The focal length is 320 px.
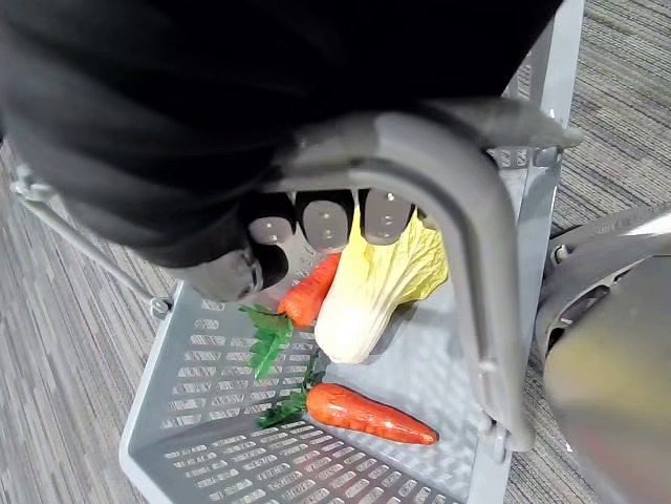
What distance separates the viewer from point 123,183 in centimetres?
5.4

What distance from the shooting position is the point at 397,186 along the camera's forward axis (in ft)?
0.21

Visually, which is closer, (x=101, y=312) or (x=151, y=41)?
(x=151, y=41)

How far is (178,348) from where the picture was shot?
28.9 centimetres

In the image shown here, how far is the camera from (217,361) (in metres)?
0.31

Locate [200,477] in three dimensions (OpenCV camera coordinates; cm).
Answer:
(-11.0, 18.5, 27.5)

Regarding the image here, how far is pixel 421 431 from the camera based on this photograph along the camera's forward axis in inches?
14.27

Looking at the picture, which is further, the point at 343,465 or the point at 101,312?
the point at 101,312

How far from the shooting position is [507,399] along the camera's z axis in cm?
9.2

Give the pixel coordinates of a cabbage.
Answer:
[369,294]

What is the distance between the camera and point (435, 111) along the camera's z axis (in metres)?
0.06

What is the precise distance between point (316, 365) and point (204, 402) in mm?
135

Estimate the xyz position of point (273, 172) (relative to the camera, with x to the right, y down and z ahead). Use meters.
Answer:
(-0.011, -0.019, 0.067)

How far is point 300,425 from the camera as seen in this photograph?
0.37m

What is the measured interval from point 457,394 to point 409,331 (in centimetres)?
8.8

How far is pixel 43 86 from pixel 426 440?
0.42 metres

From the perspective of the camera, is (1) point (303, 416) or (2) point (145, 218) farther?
(1) point (303, 416)

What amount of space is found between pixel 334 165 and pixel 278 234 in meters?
0.04
